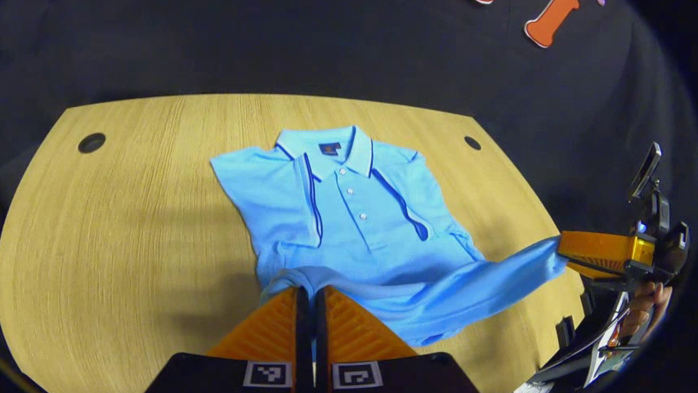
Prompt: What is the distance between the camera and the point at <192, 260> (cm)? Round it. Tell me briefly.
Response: About 25 centimeters from the camera.

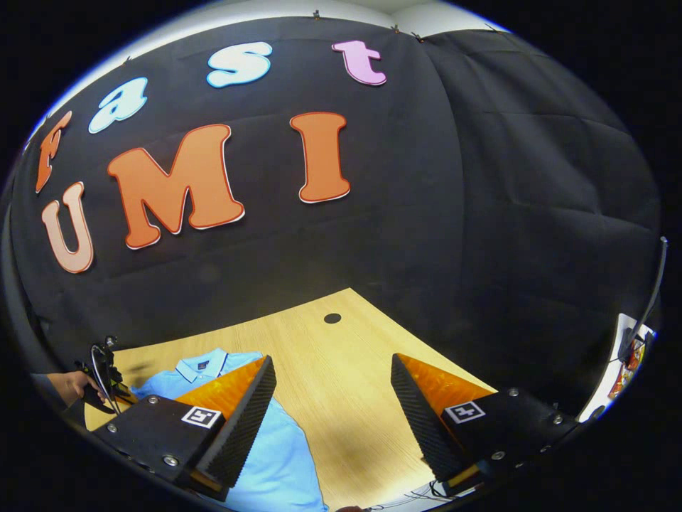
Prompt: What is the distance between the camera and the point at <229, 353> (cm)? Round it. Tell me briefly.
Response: About 52 centimeters from the camera.

